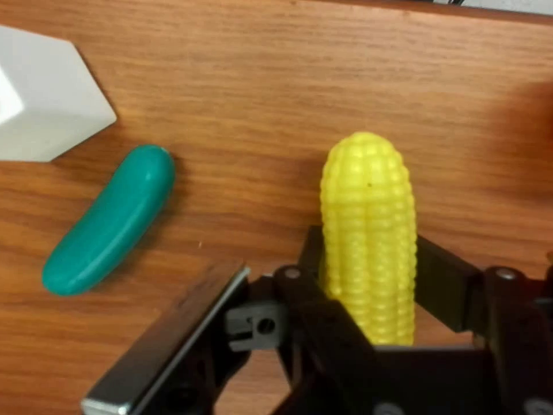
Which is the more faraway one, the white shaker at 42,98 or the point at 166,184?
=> the point at 166,184
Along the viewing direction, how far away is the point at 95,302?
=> 20 cm
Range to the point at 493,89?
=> 18 cm
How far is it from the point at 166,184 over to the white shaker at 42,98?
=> 5 cm
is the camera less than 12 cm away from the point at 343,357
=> yes
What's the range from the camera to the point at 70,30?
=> 18 cm
